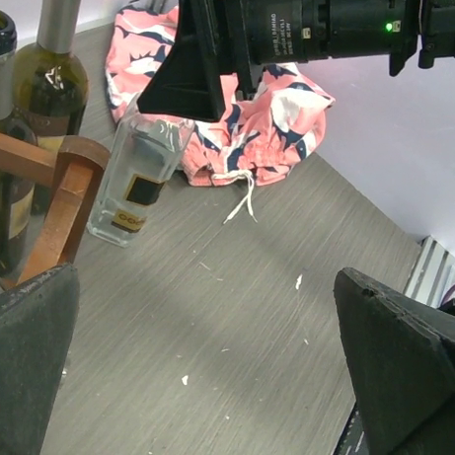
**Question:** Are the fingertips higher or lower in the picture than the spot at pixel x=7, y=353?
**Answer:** The fingertips are higher in the picture.

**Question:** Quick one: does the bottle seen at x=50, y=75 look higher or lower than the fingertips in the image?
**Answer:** In the image, the bottle seen at x=50, y=75 appears higher than the fingertips.

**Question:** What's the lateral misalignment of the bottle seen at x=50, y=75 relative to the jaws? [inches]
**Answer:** For the bottle seen at x=50, y=75: 5.4 in left.

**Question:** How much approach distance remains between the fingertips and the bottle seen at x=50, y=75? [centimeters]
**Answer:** 25.0 cm or so.

